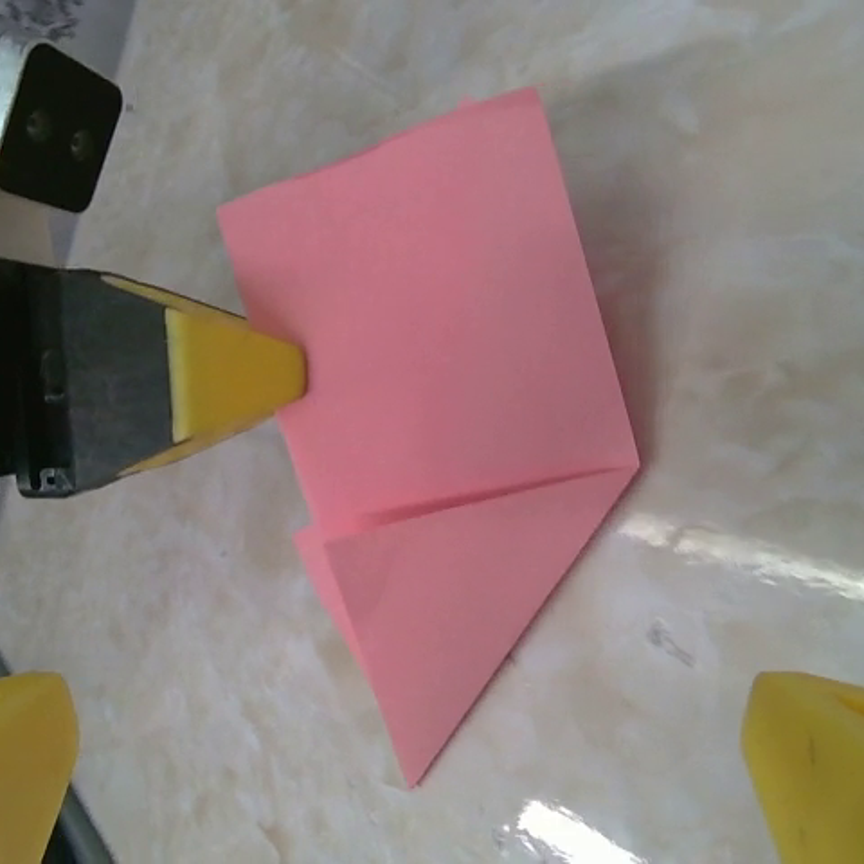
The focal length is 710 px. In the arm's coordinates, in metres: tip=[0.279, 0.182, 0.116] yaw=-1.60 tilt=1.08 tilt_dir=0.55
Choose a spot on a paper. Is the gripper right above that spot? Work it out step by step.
Paper: at (443, 387)
Going straight down, the gripper lands at: (737, 708)
Error right in the image ≈ -0.043 m
Error up in the image ≈ 0.082 m
Image right, in the arm's axes = (cos(yaw), sin(yaw)) = (cos(-1.60), sin(-1.60)) = (-0.029, -1.000)
Image up, in the arm's axes = (-sin(yaw), cos(yaw)) = (1.000, -0.029)
Move = error right · image right + error up · image up = -0.043 · (-0.029, -1.000) + 0.082 · (1.000, -0.029) = (0.083, 0.041) m
New position = tip + move = (0.279, 0.182) + (0.083, 0.041) = (0.362, 0.223) m
Distance to move = √(0.083² + 0.041²) = 0.093 m
Lined up (within 0.02 m)? 0.093 ≥ 0.02, so no
